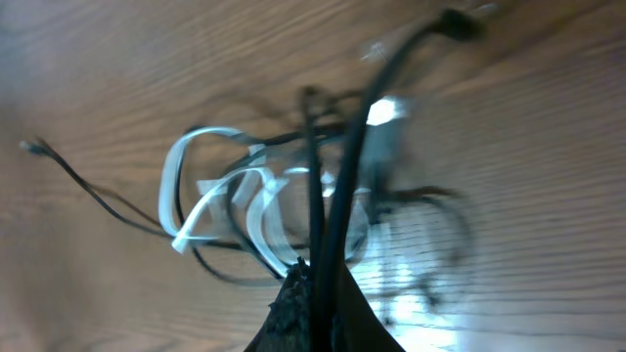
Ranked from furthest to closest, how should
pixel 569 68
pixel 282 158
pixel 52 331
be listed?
pixel 52 331
pixel 282 158
pixel 569 68

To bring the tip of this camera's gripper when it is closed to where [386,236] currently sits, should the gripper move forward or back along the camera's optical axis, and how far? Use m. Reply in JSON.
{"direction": "forward", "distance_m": 0.140}

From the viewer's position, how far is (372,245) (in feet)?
0.79

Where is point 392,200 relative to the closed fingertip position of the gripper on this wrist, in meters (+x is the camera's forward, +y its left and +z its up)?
(0.135, -0.060, 0.016)

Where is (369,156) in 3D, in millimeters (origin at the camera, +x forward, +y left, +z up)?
(231, -43, 13)

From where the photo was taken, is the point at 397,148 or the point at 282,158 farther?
the point at 282,158

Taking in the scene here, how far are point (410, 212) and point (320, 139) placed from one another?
85mm

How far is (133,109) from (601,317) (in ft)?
1.36

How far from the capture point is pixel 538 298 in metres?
0.20

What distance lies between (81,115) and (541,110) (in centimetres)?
44.2

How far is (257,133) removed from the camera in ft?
0.88

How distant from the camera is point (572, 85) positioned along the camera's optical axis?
0.584 feet

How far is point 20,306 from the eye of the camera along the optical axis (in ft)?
1.63

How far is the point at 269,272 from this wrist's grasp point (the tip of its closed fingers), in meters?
0.20

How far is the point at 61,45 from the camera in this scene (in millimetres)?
366

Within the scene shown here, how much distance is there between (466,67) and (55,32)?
441 millimetres

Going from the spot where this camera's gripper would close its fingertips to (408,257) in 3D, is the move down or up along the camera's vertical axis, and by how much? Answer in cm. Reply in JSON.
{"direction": "down", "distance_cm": 2.6}

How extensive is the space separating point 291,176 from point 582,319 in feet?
0.69

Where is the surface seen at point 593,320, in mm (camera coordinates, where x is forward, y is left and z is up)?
(189, -170, -87)

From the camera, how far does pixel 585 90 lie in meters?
0.18

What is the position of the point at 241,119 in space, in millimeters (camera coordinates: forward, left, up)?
(275, 59, 47)

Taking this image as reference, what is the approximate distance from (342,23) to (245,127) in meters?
0.11

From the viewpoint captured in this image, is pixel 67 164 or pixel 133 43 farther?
pixel 67 164

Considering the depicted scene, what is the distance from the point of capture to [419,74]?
0.692 feet

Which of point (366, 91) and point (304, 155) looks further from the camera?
point (304, 155)

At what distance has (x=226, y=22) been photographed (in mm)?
268

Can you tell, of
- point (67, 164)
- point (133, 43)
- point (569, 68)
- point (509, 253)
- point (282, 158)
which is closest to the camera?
point (569, 68)
